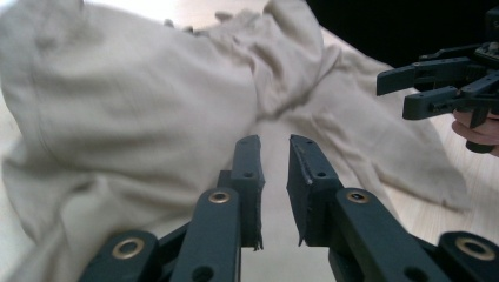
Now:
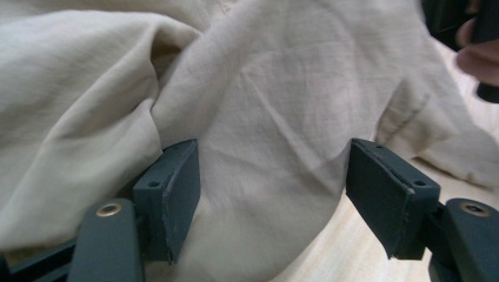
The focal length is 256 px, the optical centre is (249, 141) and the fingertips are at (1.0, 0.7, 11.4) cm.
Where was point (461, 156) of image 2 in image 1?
[437, 186]
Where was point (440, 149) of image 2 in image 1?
[420, 181]
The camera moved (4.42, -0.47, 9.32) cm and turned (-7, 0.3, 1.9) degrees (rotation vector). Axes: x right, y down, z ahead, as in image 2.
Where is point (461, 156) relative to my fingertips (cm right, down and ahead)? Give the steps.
Match in image 1: (437, 186)
Lens distortion: small
Without the rotation = (437, 186) rotated by (7, -0.3, -1.9) degrees = (434, 148)
Shift in x = 434 - 461 = -27 px
Pixels from centre = 434 - 249 = 185 px
Depth = (focal length * move right - pixels from centre * move ahead) / shift = (256 * 4.42 - 185 * 9.32) / (-27) = (1131.52 - 1724.2) / (-27) = -592.68 / (-27) = 22.0 cm
Right of the camera ≈ 18.5 cm
Down from the camera ≈ 1.4 cm
From the fingertips = (right, down, depth) - fingertips = (18.5, 1.4, 22.0) - (1.0, 0.7, 11.4) = (17.5, 0.7, 10.6) cm
Between the fingers? no
